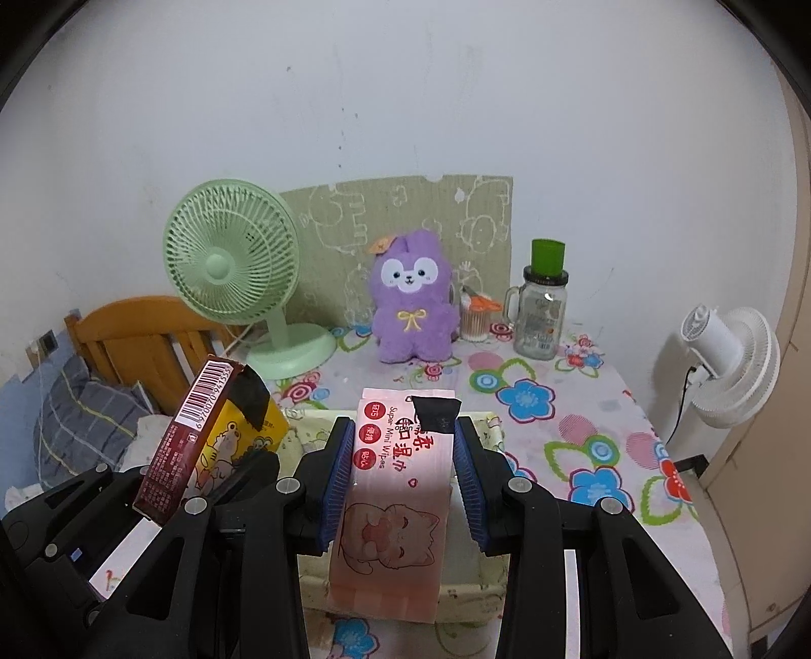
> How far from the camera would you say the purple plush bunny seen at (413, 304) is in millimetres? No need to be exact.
From the lens, the purple plush bunny seen at (413, 304) is about 470 millimetres away.
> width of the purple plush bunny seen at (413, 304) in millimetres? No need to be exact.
The width across the purple plush bunny seen at (413, 304) works out to 126 millimetres.
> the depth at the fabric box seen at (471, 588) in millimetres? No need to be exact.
The fabric box seen at (471, 588) appears at a camera distance of 127 millimetres.
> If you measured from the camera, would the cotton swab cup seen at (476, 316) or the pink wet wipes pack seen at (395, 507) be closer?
In the comparison between the cotton swab cup seen at (476, 316) and the pink wet wipes pack seen at (395, 507), the closer to the camera is the pink wet wipes pack.
